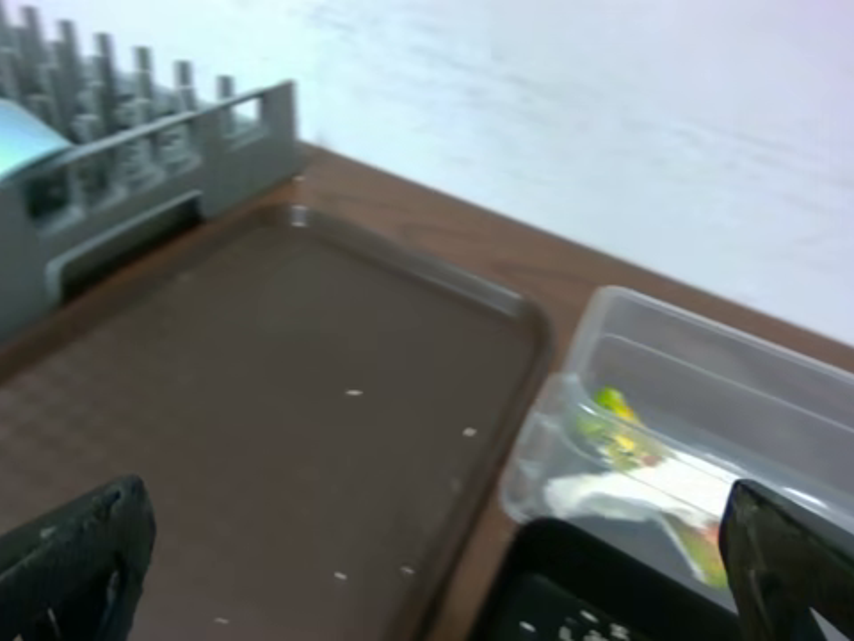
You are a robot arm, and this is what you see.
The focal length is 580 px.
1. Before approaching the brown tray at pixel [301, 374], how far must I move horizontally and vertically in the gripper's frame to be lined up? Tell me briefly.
Shift 8.9 cm left and 12.9 cm down.
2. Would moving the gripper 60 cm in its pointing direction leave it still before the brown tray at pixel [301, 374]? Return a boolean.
False
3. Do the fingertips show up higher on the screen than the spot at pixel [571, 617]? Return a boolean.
True.
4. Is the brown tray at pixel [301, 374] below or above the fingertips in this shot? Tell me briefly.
In the shot, the brown tray at pixel [301, 374] is above the fingertips.
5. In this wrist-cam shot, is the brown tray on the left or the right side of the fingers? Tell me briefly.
It's left for the brown tray.
